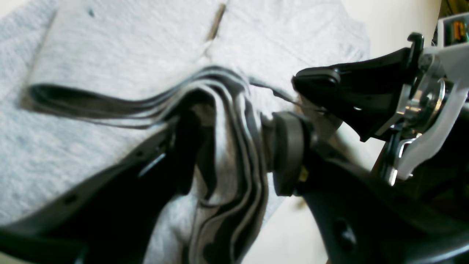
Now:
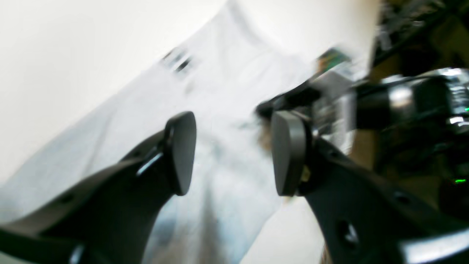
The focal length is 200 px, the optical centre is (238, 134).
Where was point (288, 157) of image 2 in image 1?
on the gripper
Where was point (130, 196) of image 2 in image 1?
on the gripper
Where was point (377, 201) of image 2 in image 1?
on the gripper
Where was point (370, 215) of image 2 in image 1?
on the gripper
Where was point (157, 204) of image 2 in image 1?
on the gripper
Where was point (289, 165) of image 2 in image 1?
on the gripper
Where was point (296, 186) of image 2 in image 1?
on the gripper
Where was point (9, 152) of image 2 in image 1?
out of view
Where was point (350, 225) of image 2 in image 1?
on the gripper
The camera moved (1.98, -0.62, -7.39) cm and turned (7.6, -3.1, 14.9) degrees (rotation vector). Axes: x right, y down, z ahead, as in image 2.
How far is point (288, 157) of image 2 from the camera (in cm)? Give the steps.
Match in image 1: it moves with the camera, so can't triangulate
Estimated depth ≈ 8.6 cm
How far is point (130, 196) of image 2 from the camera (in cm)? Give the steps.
Match in image 1: it moves with the camera, so can't triangulate
Estimated depth ≈ 7.0 cm
